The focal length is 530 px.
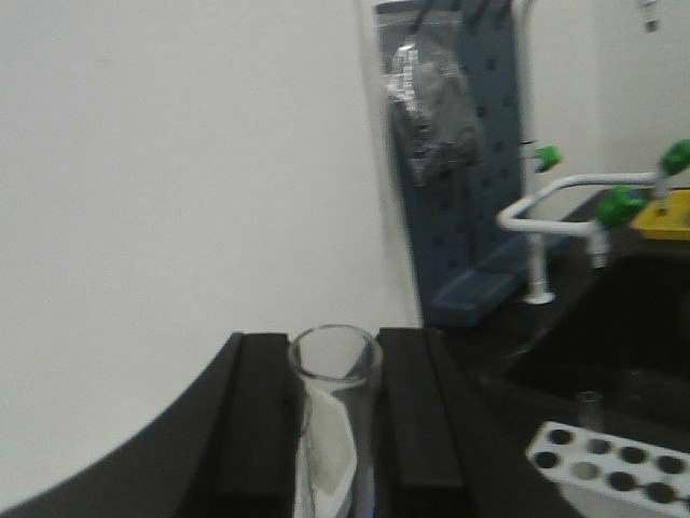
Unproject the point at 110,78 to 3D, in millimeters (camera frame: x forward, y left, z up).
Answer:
(568, 237, 169)

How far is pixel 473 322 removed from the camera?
0.887 metres

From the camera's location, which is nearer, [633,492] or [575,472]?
[633,492]

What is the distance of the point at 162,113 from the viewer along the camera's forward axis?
23.99 inches

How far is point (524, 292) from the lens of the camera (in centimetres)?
97.8

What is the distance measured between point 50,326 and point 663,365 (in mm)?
1058

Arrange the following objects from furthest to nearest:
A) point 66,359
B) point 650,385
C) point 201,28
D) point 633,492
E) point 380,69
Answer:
point 650,385 > point 380,69 > point 201,28 > point 66,359 > point 633,492

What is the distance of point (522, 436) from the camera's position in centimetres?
64.8

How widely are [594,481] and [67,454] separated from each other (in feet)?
1.676

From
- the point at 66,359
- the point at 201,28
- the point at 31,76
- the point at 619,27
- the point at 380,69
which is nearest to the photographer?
the point at 31,76

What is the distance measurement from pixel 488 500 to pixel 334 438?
3.8 cm

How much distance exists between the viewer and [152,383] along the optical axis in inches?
24.58

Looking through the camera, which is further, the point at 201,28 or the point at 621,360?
the point at 621,360

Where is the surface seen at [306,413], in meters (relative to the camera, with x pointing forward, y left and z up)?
(0.101, 0.005, -0.034)

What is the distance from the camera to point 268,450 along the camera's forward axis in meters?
0.081

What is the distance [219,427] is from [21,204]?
52.3 centimetres

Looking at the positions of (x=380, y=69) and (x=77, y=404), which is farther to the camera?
(x=380, y=69)

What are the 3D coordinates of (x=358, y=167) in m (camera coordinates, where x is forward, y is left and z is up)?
(0.834, -0.039, 0.108)

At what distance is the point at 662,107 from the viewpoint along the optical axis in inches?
52.49

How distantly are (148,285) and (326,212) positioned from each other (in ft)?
0.947

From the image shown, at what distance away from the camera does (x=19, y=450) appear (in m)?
0.530

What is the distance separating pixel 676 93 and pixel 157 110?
49.71 inches

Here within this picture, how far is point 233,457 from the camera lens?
80 millimetres
